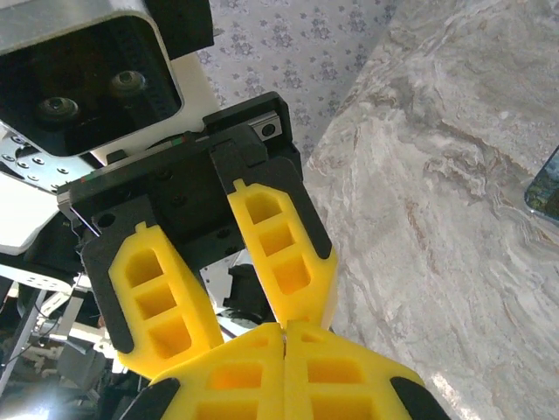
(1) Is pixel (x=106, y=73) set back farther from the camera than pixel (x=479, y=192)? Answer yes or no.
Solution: No
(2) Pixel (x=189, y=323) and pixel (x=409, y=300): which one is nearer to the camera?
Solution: Pixel (x=189, y=323)
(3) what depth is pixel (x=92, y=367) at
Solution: 2.151 m
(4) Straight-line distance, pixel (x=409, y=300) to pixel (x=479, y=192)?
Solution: 0.153 m
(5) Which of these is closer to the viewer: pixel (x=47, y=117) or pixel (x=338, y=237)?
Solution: Pixel (x=47, y=117)
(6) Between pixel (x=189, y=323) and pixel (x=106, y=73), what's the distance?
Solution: 0.072 m
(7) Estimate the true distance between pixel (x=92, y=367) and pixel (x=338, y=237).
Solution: 2.255 m
